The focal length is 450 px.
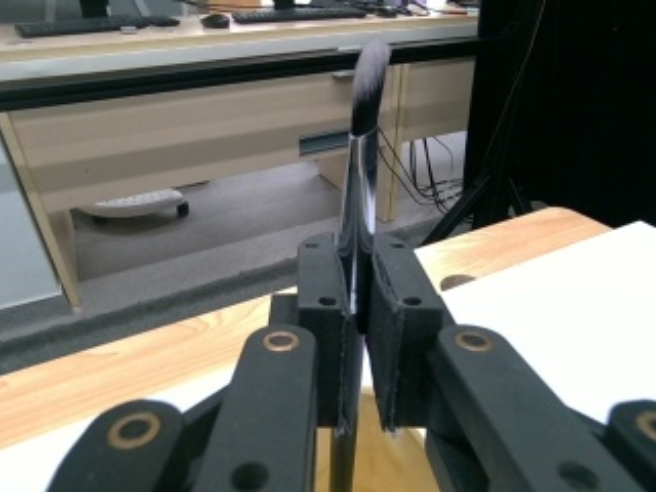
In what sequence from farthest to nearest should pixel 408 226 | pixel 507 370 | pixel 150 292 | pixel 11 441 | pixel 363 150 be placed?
pixel 408 226
pixel 150 292
pixel 11 441
pixel 363 150
pixel 507 370

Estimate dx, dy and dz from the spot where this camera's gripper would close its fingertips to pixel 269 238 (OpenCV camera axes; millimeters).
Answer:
(-232, -35, 1606)

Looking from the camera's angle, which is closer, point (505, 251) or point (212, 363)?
point (212, 363)

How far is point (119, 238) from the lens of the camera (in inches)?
67.57

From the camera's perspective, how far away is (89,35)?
3.803ft

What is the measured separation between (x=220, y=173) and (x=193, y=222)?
50.0 cm

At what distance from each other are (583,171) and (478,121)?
1.213ft

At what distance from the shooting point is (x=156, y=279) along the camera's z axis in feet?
4.909

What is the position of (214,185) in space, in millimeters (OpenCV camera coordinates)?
(-552, -292, 2126)

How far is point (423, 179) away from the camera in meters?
1.988

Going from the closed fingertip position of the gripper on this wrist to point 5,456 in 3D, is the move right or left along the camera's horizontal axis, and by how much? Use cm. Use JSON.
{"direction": "left", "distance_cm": 21.3}

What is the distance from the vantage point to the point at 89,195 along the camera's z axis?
1.241 meters

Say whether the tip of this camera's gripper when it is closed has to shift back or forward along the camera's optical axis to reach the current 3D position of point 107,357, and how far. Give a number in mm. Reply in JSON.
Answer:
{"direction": "forward", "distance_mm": 258}

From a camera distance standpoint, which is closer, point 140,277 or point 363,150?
point 363,150

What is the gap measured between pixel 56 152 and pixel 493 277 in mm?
1158

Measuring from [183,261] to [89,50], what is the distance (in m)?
0.765

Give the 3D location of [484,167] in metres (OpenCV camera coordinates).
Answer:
(0.506, -0.256, 1.466)

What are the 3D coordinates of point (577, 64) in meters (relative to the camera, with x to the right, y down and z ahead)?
(0.723, -0.528, 1.322)

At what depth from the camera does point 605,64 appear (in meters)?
1.293

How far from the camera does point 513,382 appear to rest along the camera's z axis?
0.063m

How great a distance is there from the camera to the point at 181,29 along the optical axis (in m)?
1.246

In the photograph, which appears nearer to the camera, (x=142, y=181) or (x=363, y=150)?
(x=363, y=150)

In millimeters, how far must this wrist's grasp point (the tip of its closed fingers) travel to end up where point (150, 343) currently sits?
329

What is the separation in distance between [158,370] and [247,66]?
77.9 centimetres

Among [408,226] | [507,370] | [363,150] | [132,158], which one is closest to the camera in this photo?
[507,370]

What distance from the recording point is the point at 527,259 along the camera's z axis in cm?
50.4

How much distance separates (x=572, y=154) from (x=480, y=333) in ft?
5.298
